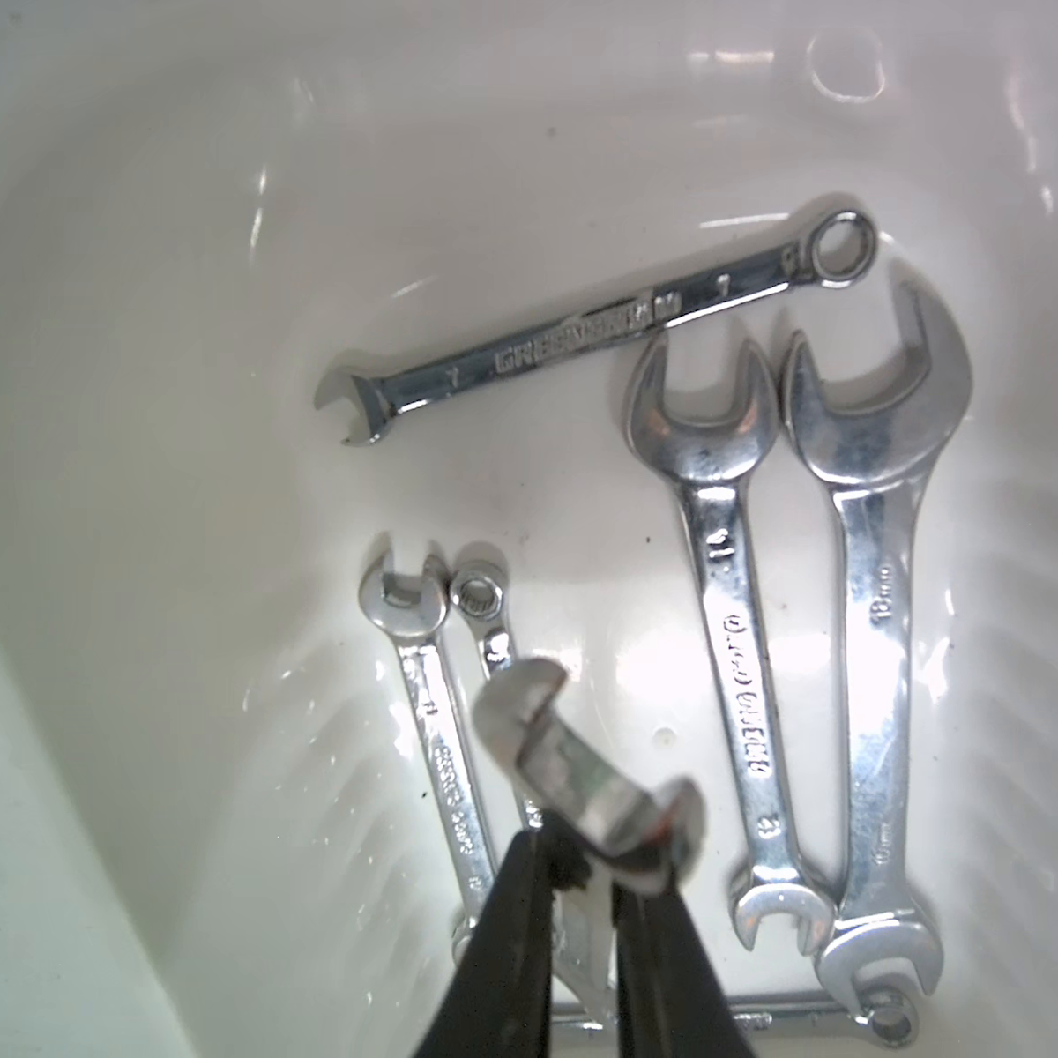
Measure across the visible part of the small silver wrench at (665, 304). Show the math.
Actual size ≈ 10.5 cm
Opposite edges: (357, 404), (878, 236)
Apparent size = √((878 - 357)² + (404 - 236)²) = 547 px
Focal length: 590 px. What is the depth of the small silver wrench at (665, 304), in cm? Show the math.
Distance = focal length × actual size / apparent size = 590 × 10.5 / 547 = 11.3 cm
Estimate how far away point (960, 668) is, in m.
0.134
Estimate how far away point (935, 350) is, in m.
0.113
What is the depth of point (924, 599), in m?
0.130
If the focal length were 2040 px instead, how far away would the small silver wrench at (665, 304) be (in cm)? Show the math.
Distance = focal length × actual size / apparent size = 2040 × 10.5 / 547 = 39.2 cm
